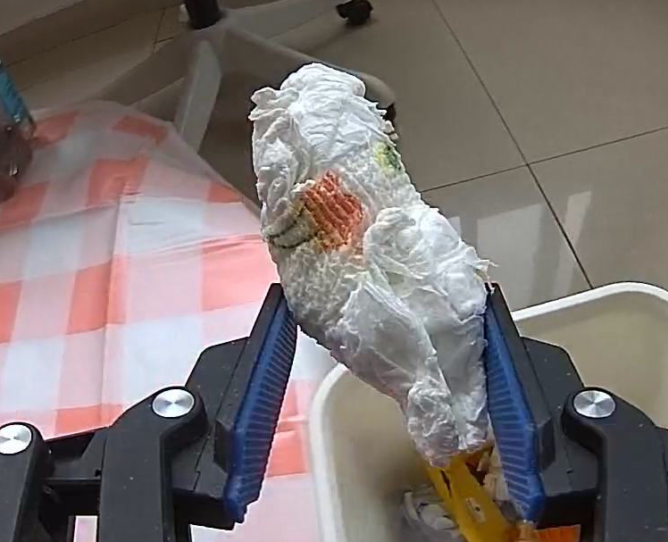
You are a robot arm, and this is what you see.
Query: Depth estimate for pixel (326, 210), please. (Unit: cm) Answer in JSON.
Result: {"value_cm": 10.9}
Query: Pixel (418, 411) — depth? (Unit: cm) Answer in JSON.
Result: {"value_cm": 9.9}
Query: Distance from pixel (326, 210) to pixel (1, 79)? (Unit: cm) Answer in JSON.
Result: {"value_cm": 47.9}
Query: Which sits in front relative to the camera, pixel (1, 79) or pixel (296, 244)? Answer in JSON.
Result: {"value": "pixel (296, 244)"}
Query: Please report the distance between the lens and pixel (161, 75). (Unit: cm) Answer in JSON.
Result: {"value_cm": 79.7}
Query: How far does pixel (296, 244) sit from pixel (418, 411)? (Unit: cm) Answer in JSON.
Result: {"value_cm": 4.1}
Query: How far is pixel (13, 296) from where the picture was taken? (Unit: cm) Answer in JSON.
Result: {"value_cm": 39.1}
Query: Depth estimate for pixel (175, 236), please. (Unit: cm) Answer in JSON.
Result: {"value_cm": 38.7}
